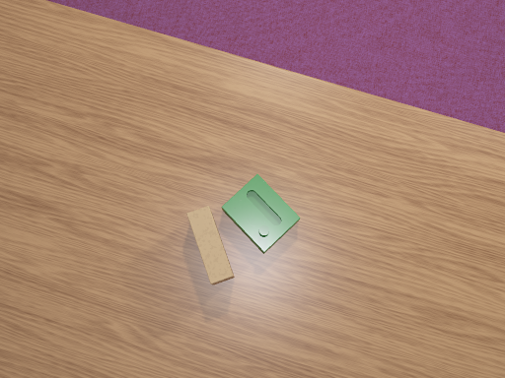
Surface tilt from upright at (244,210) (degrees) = 90
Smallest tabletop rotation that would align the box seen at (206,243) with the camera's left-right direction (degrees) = 70
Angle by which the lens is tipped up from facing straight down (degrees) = 11
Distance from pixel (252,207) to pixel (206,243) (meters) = 0.07
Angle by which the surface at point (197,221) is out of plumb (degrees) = 90
